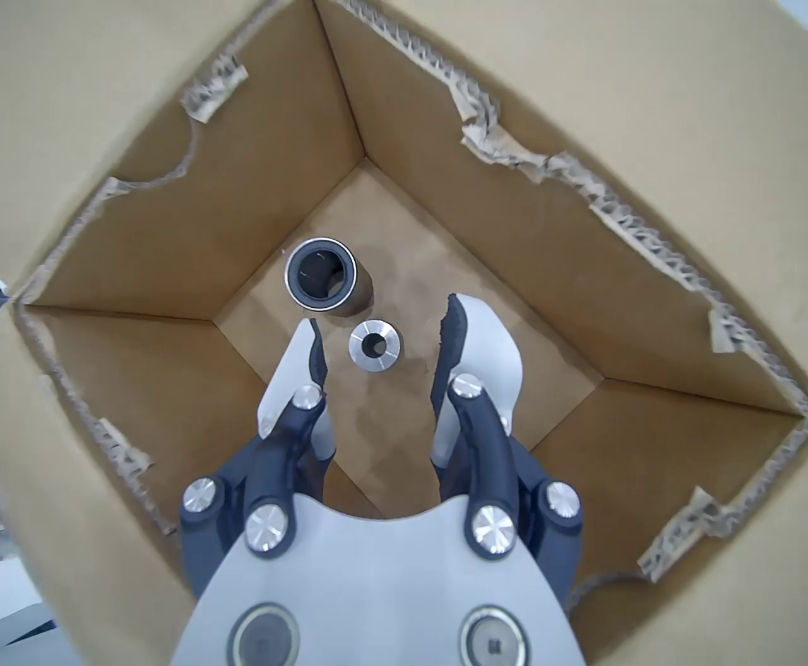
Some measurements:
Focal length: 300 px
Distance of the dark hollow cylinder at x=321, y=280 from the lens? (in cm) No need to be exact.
About 23 cm from the camera.

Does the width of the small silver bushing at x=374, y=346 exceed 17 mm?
Yep.

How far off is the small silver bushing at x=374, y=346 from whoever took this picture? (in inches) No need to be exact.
The camera is 9 in from the small silver bushing at x=374, y=346.

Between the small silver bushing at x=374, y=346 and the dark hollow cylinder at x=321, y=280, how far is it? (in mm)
Approximately 64 mm.

